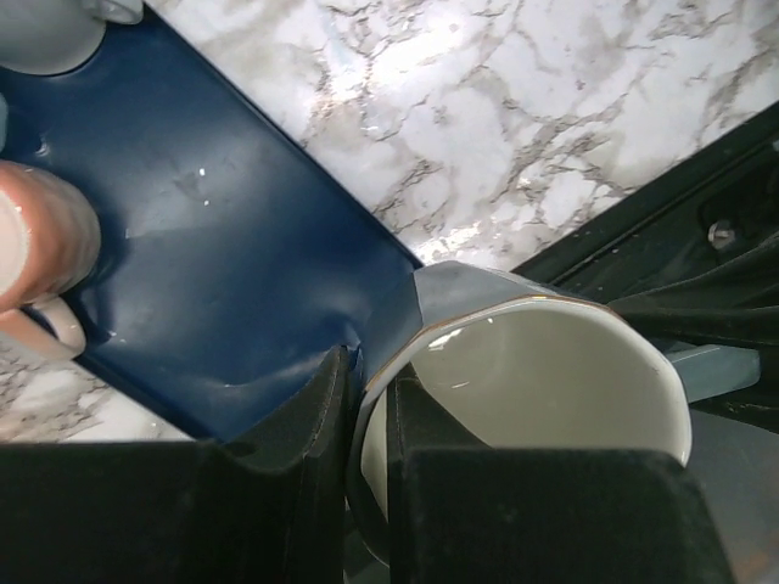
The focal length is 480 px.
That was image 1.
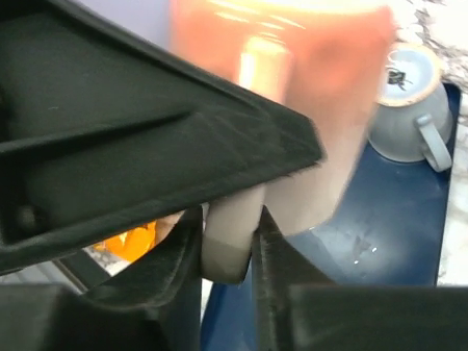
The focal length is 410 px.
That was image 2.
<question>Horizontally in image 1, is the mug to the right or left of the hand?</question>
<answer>left</answer>
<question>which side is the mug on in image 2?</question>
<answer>right</answer>
